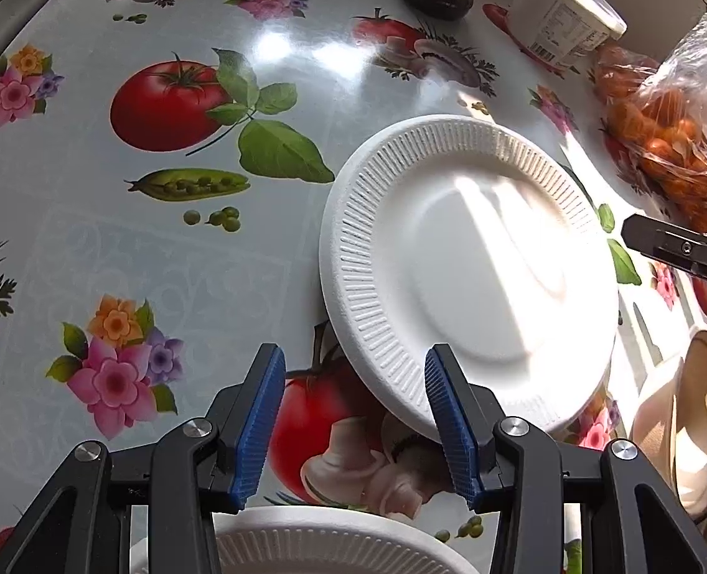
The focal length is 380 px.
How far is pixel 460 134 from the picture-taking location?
194mm

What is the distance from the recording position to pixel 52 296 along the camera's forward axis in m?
0.127

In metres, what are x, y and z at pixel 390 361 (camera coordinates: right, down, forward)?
(0.015, 0.030, 0.150)

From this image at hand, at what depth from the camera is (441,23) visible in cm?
26.7

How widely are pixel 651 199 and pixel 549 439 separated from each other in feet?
1.139

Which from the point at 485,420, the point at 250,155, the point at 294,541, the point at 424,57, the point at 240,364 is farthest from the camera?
the point at 424,57

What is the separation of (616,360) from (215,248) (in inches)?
9.64

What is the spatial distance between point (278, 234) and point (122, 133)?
0.326 ft

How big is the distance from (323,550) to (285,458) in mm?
41

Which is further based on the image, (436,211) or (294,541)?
(436,211)

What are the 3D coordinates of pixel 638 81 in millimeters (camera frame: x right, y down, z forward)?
(293, -201, 265)

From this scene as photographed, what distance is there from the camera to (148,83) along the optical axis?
0.551 ft

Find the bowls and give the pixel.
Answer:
(684, 412)

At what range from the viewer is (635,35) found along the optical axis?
36.5cm

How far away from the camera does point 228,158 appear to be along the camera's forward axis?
0.169 m

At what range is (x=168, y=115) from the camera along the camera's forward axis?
0.546 ft

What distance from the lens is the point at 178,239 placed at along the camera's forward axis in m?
0.152

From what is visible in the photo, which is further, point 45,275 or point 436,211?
point 436,211
